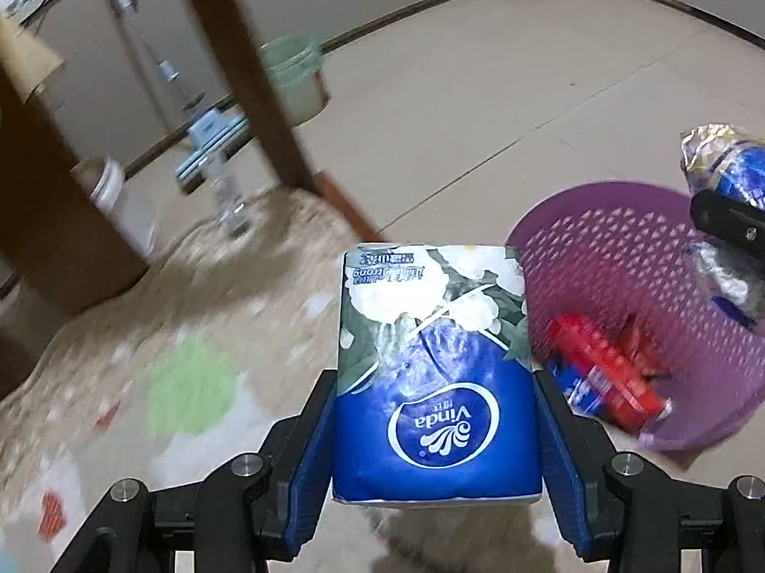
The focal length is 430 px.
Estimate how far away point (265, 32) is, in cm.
125.9
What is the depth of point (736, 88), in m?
1.059
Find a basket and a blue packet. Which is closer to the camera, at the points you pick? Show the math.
Basket: at (603, 247), depth ≈ 36.3 cm
Blue packet: at (434, 403), depth ≈ 10.0 cm
Depths: 10.0 < 36.3
Closer: blue packet
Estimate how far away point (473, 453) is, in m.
0.095
